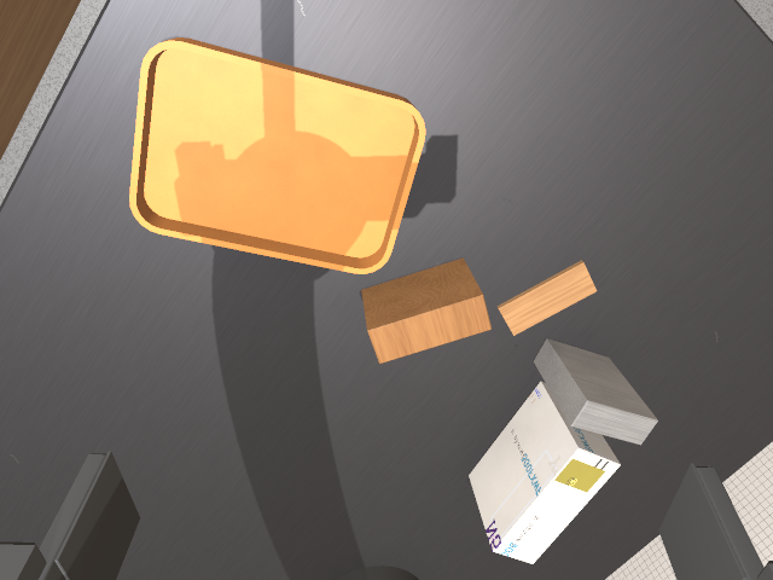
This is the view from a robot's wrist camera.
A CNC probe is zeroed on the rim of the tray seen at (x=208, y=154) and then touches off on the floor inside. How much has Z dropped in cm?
approximately 1.6 cm
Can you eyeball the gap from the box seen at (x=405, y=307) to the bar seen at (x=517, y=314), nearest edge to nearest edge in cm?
approximately 2.3 cm
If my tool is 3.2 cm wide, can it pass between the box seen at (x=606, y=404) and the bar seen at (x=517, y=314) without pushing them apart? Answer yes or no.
no
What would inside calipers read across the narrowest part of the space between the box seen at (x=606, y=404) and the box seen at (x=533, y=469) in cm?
approximately 1.3 cm
